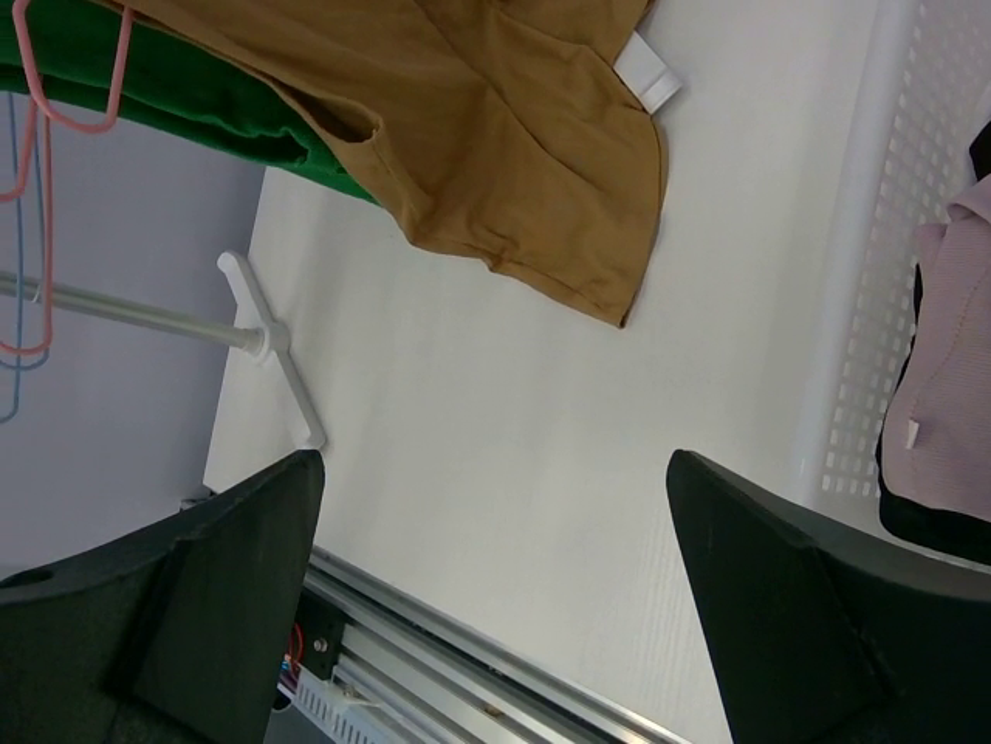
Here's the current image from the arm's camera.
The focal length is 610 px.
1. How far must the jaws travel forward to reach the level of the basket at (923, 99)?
19.7 cm
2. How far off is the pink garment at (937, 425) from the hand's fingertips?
20.1 cm
